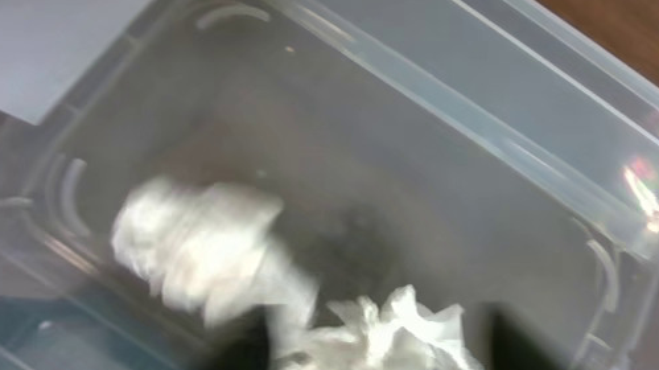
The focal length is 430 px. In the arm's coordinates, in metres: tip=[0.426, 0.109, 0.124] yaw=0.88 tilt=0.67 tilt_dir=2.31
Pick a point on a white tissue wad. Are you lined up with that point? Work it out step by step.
White tissue wad: pixel (384, 364)
Where the gripper would land if it went straight down: (351, 289)
Offset right in the picture ~ 0.012 m
Offset up in the picture ~ -0.027 m
Picture right, in the arm's axes = (cos(yaw), sin(yaw)) = (cos(0.88), sin(0.88)) = (0.637, 0.771)
Picture up, in the arm's axes = (-sin(yaw), cos(yaw)) = (-0.771, 0.637)
Move = offset right * picture right + offset up * picture up = 0.012 * (0.637, 0.771) + (-0.027) * (-0.771, 0.637) = (0.028, -0.008) m
Goal = tip + move = (0.426, 0.109) + (0.028, -0.008) = (0.454, 0.101) m
Length of the move = sqrt(0.028**2 + (-0.008)**2) = 0.029 m
Lined up (within 0.02 m)? 0.029 >= 0.02, so no
